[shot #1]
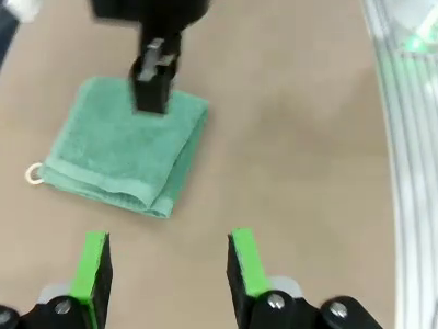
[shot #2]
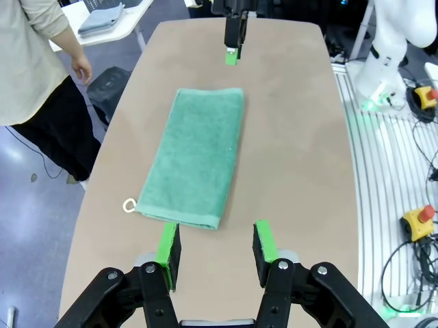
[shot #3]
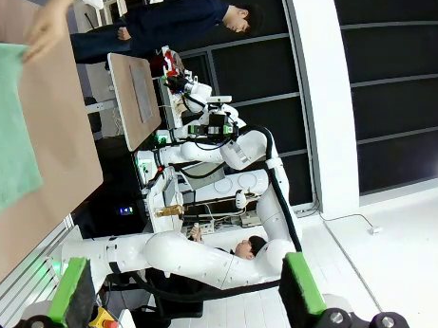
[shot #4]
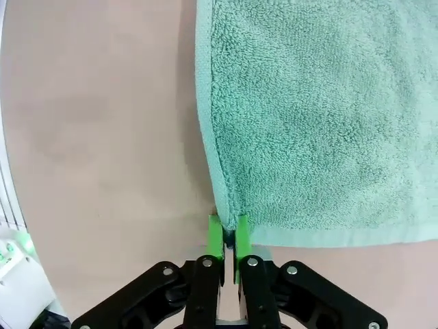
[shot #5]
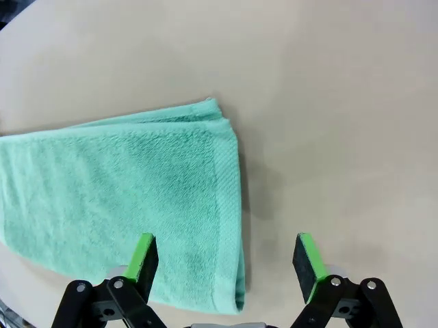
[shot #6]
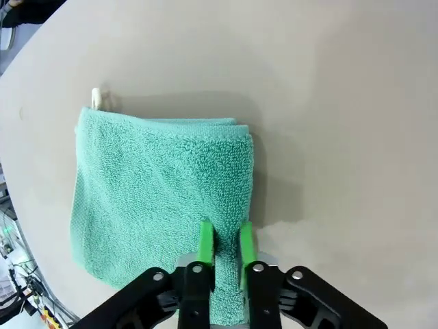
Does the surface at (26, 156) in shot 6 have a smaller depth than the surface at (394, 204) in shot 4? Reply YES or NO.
NO
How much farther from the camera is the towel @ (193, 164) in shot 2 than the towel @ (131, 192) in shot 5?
32.3 cm
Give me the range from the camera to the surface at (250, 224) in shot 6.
about 13.8 cm
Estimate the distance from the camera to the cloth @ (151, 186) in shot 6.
about 15.9 cm
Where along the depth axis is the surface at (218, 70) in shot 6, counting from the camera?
about 14.6 cm
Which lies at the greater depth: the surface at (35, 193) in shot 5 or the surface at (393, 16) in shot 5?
the surface at (35, 193) in shot 5
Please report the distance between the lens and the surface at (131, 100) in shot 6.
about 18.4 cm
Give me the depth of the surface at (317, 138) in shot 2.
about 52.5 cm
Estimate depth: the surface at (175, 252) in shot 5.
about 19.4 cm
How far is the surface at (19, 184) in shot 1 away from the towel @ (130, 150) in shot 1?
about 16.0 cm
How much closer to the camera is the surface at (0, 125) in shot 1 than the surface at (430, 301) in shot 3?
206.8 cm
